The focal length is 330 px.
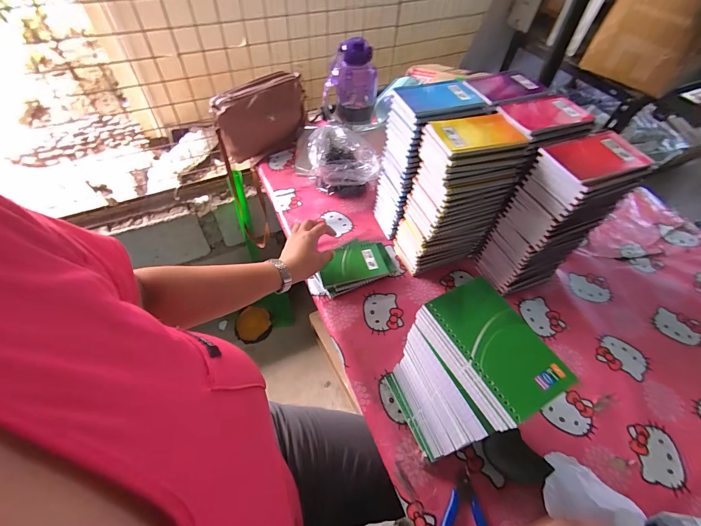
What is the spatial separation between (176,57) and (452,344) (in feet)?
2.877

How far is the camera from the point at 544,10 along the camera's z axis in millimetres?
979

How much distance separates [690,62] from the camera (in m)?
0.777

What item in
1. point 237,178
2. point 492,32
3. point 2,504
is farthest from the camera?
point 492,32

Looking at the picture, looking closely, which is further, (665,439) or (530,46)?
(530,46)

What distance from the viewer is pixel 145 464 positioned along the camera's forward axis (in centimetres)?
18.2

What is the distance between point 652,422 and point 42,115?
133.5 cm

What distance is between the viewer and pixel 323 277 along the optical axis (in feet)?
2.193

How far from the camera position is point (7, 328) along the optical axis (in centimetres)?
16.4

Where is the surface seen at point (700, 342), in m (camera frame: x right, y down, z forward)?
(0.638, 0.144, 0.600)

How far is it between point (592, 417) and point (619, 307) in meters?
0.246

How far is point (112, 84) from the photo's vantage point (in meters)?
0.760

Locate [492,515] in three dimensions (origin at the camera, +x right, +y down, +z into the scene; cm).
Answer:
(19.0, 33.9, 44.1)

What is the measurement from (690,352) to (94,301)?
2.841 ft

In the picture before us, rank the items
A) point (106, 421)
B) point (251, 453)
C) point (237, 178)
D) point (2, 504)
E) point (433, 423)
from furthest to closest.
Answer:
point (237, 178) > point (433, 423) > point (251, 453) > point (106, 421) > point (2, 504)

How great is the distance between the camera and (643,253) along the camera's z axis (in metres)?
0.724

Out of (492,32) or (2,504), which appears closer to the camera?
(2,504)

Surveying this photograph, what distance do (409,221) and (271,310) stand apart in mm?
889

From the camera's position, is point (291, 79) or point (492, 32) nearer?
point (291, 79)

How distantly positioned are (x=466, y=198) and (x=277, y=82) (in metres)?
0.583

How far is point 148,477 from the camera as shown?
179mm

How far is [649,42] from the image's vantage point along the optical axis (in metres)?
0.785

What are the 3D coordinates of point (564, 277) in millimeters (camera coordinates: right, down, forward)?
(437, 29, 673)
